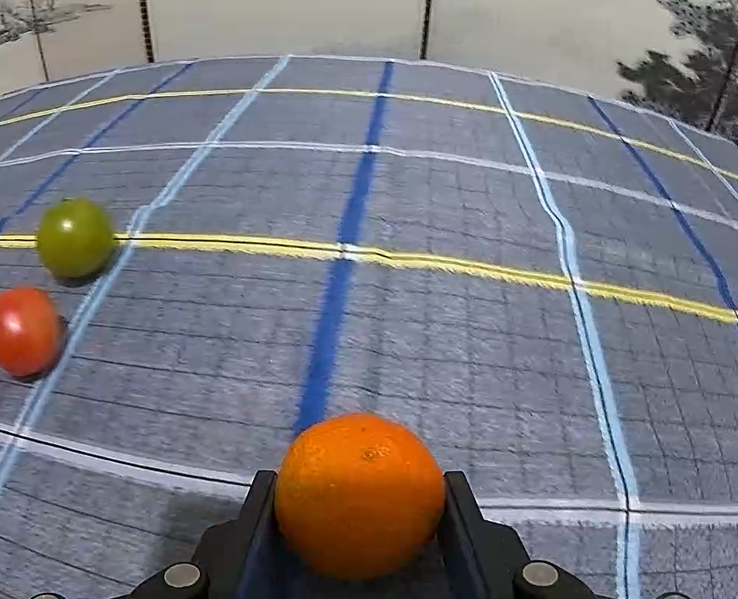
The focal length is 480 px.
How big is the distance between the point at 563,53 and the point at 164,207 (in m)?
0.68

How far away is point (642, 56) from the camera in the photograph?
1.927 ft

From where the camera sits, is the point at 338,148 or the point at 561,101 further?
the point at 561,101

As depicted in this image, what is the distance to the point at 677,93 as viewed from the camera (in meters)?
0.60

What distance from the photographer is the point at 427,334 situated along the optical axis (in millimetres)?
174

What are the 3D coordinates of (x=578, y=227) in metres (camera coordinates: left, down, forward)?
(-0.112, -0.041, 0.237)

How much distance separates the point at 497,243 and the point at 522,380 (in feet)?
0.26

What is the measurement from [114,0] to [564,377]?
0.99 metres

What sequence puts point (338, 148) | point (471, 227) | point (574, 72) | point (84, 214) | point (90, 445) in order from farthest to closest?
point (574, 72)
point (338, 148)
point (471, 227)
point (84, 214)
point (90, 445)

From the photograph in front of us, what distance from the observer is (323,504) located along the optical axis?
0.305 ft

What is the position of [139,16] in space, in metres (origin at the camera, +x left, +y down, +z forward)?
(0.416, -0.545, 0.701)

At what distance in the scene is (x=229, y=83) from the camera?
381 millimetres

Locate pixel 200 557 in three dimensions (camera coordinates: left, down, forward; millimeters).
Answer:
(32, 47, 75)

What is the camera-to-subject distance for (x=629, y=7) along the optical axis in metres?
0.55

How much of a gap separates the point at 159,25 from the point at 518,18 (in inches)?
24.02

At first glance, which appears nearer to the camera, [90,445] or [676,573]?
[676,573]

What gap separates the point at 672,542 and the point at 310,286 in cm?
16.3

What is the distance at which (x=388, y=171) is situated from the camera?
26.3 centimetres

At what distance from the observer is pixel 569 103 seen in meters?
0.41

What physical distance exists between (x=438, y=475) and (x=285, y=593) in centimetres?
5.1

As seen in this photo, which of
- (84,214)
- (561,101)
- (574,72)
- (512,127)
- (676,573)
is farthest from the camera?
(574,72)

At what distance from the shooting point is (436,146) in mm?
293

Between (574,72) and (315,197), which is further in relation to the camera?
(574,72)
